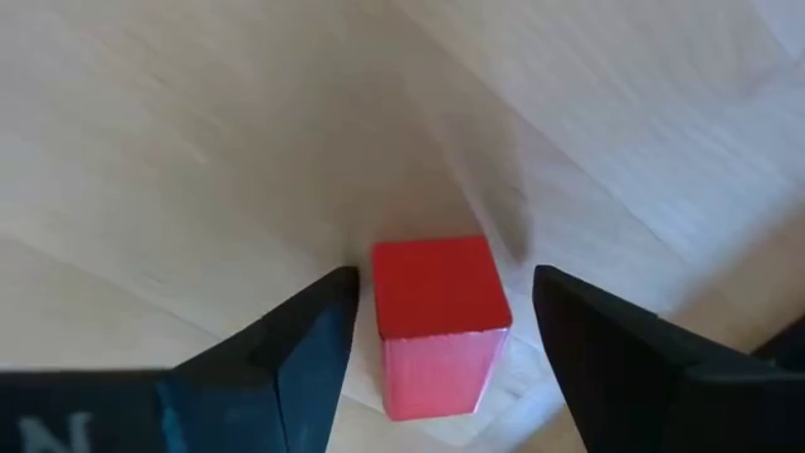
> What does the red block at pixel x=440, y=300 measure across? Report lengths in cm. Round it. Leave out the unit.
3
